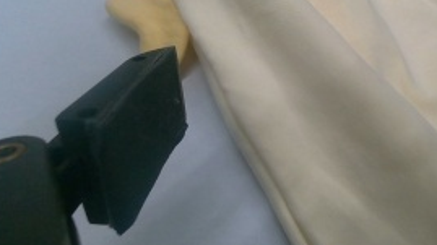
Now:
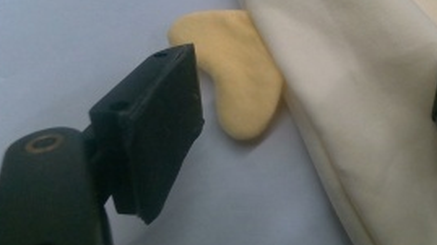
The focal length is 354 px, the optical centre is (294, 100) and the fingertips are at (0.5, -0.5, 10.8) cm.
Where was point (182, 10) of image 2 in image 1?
out of view
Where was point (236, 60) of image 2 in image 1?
[155, 21]
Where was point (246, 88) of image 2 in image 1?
[161, 40]
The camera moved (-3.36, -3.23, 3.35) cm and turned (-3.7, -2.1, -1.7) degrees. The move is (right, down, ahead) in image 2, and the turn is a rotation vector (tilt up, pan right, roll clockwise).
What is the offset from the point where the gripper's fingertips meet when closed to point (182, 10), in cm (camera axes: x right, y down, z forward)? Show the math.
Same point in image 1: out of view, so can't triangulate
Depth by eye: about 13.3 cm
Right of the camera = (x - centre x) * depth / focal length = (182 - 294) * 13.3 / 354 = -4.2 cm
Down from the camera = (y - centre y) * depth / focal length = (10 - 100) * 13.3 / 354 = -3.4 cm
From the fingertips = (right, down, depth) - fingertips = (-4.2, -3.4, 13.3) - (0.5, -0.5, 10.8) = (-4.7, -2.9, 2.5) cm
Between the fingers? no
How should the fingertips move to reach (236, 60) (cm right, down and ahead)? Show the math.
Same point in image 1: (155, 21)
Lens distortion: small
With the camera's turn undone = (155, 21) rotated by (3.7, 2.1, 1.7) degrees = (170, -6)
Parallax in x = 170 - 236 = -66 px
Pixels from centre = 170 - 294 = -124 px
Depth = (focal length * move right - pixels from centre * move ahead) / parallax = (354 * (-3.36) - (-124) * 3.35) / (-66) = (-1189.44 - (-415.4)) / (-66) = -774.04 / (-66) = 11.7 cm
Right of the camera = (x - centre x) * depth / focal length = (236 - 294) * 11.7 / 354 = -1.9 cm
Down from the camera = (y - centre y) * depth / focal length = (60 - 100) * 11.7 / 354 = -1.3 cm
From the fingertips = (right, down, depth) - fingertips = (-1.9, -1.3, 11.7) - (0.5, -0.5, 10.8) = (-2.4, -0.8, 0.9) cm
Between the fingers? maybe
